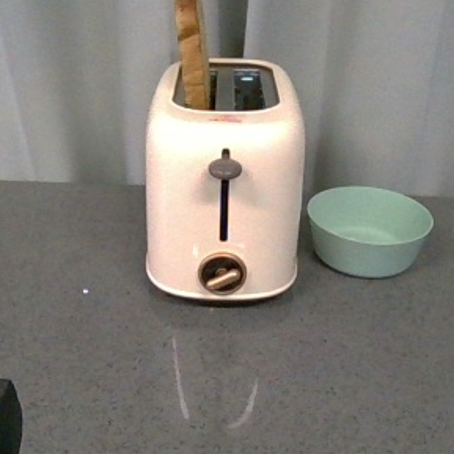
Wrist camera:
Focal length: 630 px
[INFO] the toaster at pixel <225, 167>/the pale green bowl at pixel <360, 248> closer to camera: The toaster
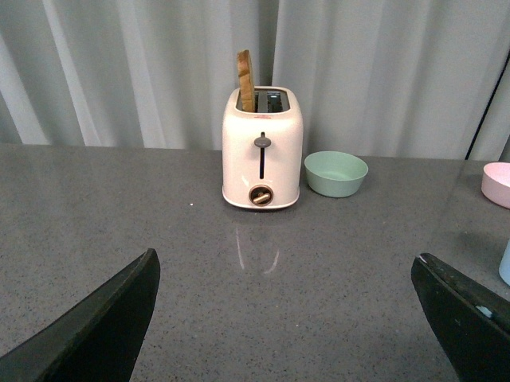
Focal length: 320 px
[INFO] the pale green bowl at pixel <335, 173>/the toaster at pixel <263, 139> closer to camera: The toaster
